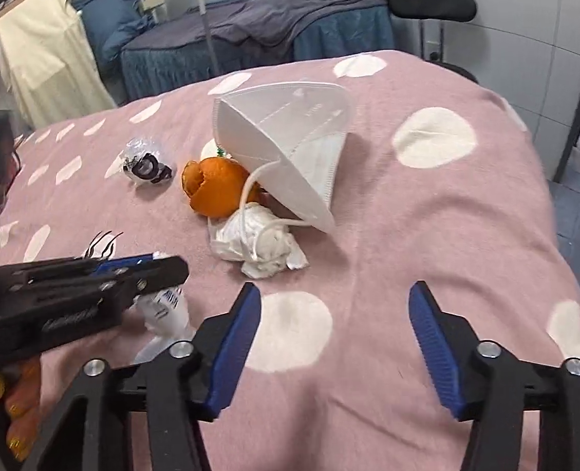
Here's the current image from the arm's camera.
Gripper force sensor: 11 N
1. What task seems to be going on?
Clearing trash off a table
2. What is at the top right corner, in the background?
It is part of a black chair.
3. Could you estimate how far the wrapper at pixel (x=166, y=313) is from the camera? I need it in cm. Digits only.
18
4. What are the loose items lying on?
They are lying on a pink cloth with white polka dots.
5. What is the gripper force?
11 N
